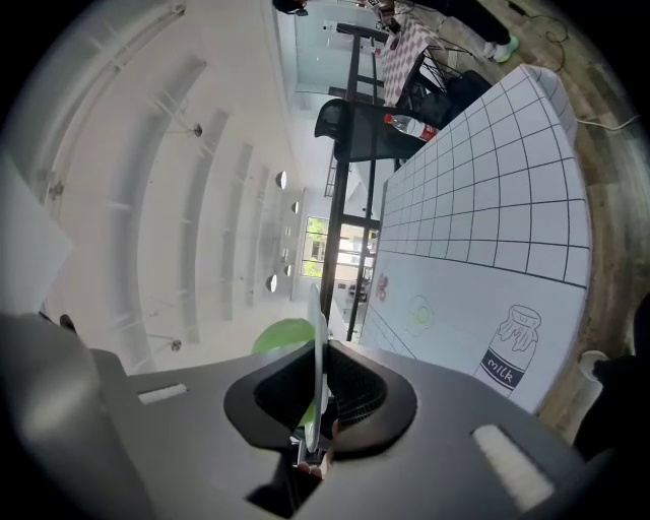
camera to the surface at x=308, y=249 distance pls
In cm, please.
Roughly 631.5 cm from the viewpoint.
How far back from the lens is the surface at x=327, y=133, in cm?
Approximately 66.3 cm.
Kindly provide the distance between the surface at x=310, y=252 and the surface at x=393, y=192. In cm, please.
They're about 572.1 cm apart.
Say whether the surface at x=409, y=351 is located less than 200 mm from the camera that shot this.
No
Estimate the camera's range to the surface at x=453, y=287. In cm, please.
Roughly 30.2 cm from the viewpoint.
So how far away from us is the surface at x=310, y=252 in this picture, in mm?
Around 6317 mm.
